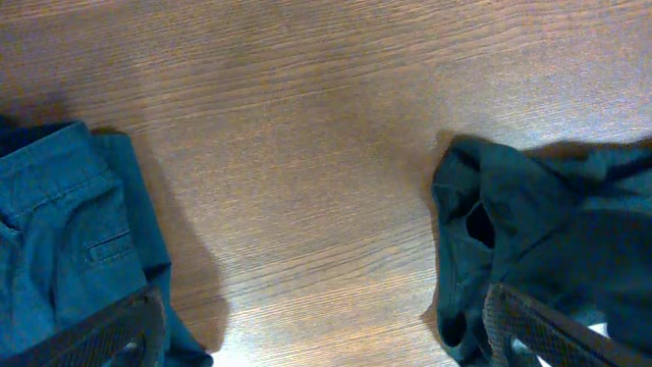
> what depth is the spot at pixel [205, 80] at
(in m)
0.275
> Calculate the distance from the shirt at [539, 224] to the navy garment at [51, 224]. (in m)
0.395
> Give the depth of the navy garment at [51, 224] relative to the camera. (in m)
0.229
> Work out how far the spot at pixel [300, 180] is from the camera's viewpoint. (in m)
0.290
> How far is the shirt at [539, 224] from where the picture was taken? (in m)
0.302
